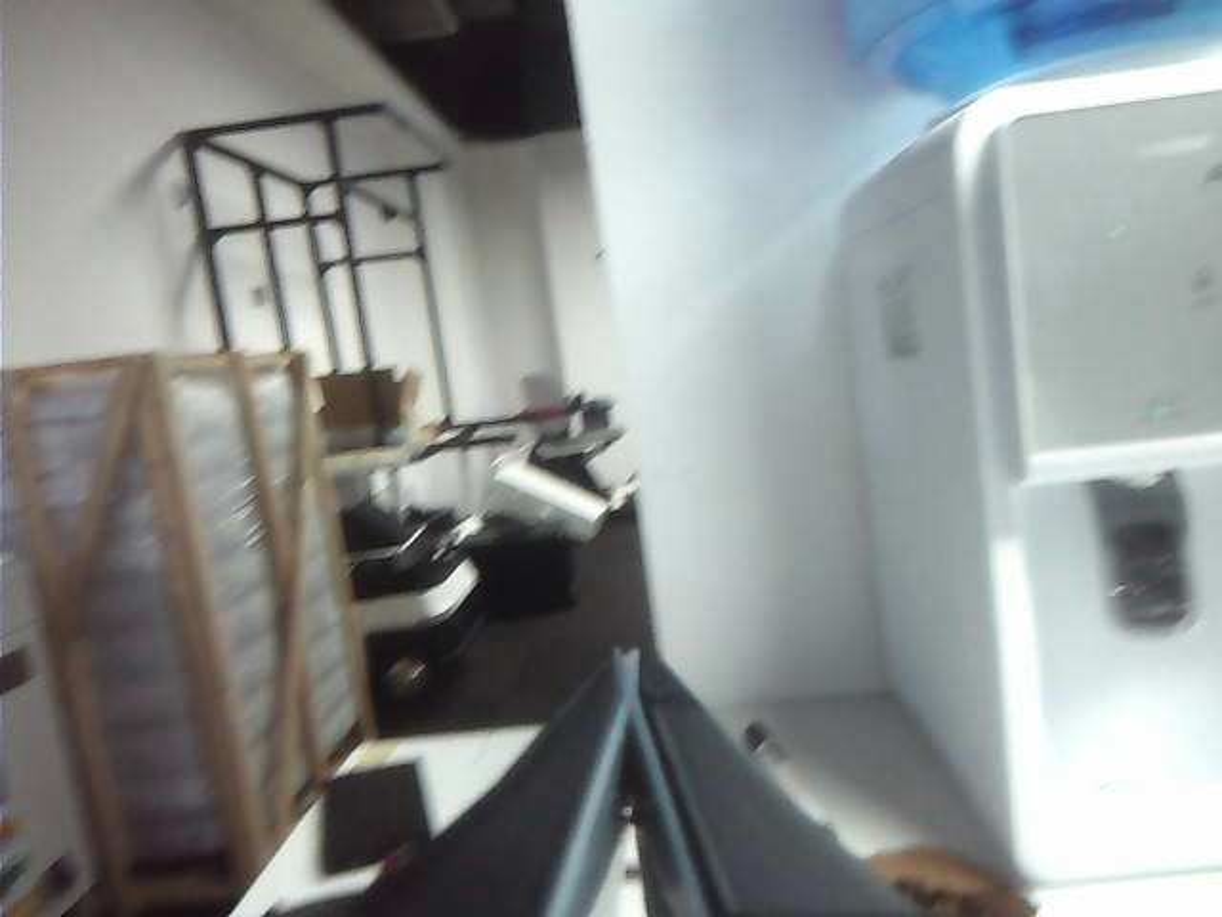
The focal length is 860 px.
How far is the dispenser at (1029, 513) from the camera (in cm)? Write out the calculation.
Physical size ≈ 36.5 cm
Edge pixels: (1029, 85), (1029, 877)
Apparent size = 877 − 85 = 792 px
Depth = focal length × physical size ÷ apparent size = 860 × 36.5 ÷ 792 = 39.6 cm
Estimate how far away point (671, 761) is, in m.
0.077
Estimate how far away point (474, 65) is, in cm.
408.9
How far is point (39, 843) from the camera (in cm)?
152.5
